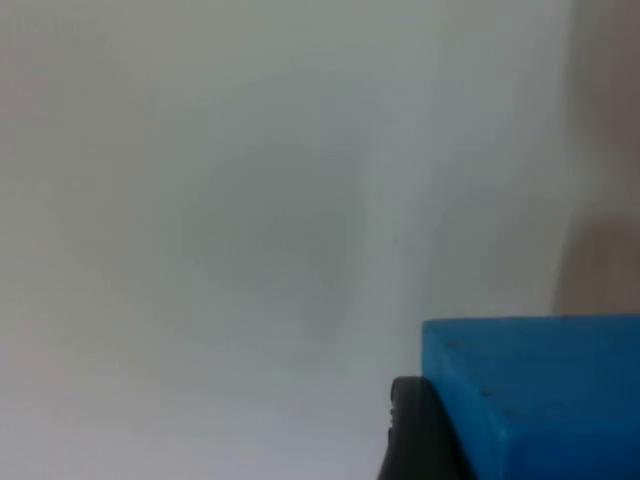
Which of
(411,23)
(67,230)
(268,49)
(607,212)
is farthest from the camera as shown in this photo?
(607,212)

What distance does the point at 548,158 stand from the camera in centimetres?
27.1

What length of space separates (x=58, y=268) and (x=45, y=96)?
0.059 m

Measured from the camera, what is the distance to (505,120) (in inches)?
10.48

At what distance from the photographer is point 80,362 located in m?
0.206

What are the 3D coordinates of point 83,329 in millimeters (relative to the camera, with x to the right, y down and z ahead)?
(-81, 26, 208)

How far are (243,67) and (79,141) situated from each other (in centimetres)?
6.5

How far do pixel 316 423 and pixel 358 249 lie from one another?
68mm

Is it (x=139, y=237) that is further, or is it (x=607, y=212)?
(x=607, y=212)

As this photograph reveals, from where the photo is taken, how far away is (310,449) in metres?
0.227

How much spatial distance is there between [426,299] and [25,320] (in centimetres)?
14.6

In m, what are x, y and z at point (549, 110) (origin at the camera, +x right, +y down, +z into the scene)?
(0.100, -0.062, 0.274)

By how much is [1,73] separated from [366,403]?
17.3cm

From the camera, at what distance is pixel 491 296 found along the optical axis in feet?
0.840

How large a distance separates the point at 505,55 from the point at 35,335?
21.7cm

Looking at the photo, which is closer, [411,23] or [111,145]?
[111,145]

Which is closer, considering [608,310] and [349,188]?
[349,188]

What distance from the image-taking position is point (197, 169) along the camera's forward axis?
0.735 feet

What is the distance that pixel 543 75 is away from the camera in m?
0.274

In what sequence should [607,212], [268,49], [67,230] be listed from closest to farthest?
[67,230] < [268,49] < [607,212]

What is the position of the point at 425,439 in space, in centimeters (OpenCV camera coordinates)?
(1.5, 2.8, 9.1)

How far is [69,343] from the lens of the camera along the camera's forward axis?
206mm

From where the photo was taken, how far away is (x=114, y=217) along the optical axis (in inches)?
8.41
